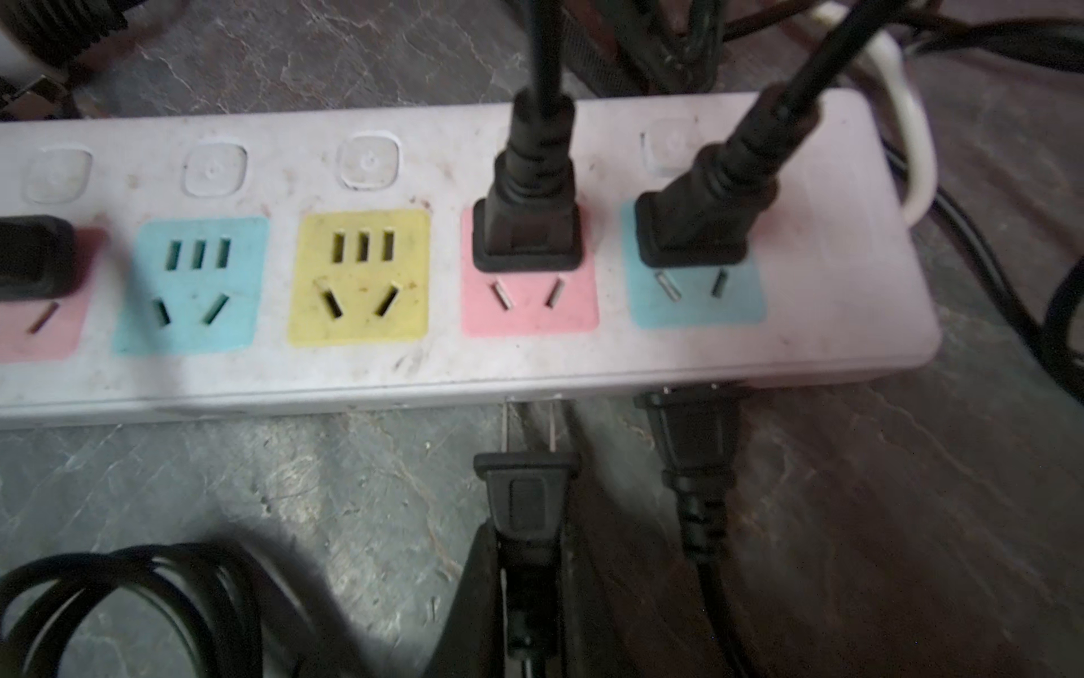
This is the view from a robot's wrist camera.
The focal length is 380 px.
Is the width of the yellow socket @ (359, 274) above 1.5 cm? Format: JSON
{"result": true}

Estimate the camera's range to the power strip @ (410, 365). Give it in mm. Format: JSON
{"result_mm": 91}

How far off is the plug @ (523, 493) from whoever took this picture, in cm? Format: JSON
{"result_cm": 8.5}

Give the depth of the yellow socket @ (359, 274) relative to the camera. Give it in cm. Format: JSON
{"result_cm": 9.6}

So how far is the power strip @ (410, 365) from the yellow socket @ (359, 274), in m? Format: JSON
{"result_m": 0.026}

